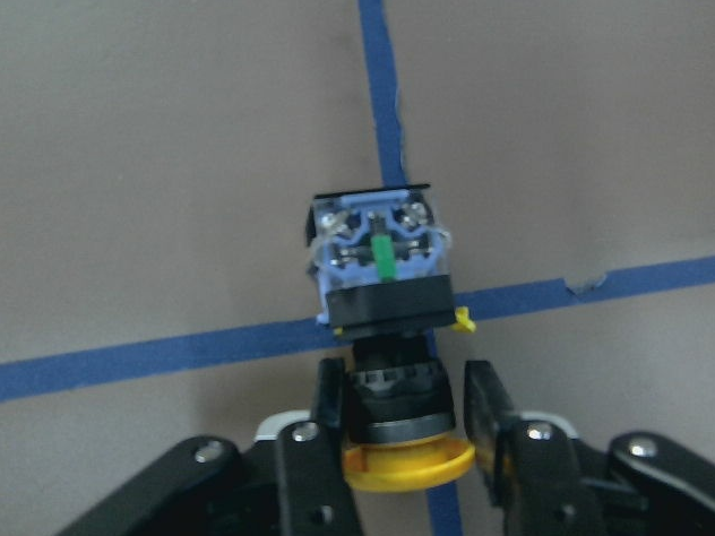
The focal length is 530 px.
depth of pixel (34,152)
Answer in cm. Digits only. 14.9
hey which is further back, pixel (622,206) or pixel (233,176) pixel (622,206)
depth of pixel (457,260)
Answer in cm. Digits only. 17.1
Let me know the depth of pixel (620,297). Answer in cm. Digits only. 18.2
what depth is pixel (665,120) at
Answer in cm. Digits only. 19.1
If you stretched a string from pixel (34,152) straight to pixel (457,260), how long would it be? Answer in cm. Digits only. 12.8
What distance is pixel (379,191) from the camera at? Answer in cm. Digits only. 13.9
